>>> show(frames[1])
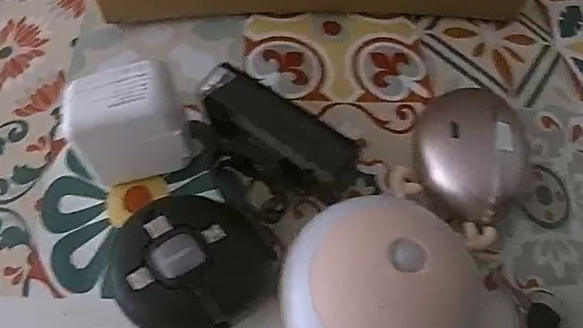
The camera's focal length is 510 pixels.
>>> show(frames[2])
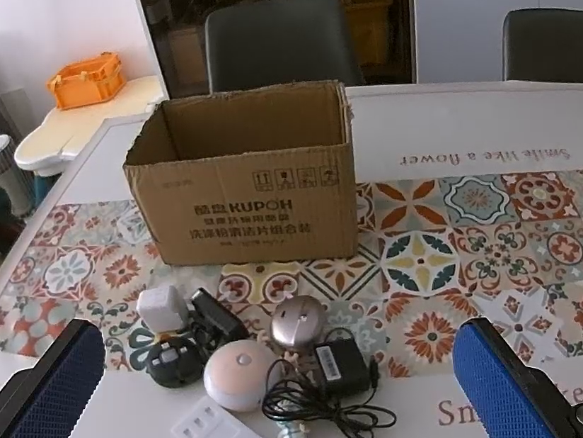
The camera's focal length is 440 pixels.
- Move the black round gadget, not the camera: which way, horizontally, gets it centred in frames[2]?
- right
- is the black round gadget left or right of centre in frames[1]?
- left
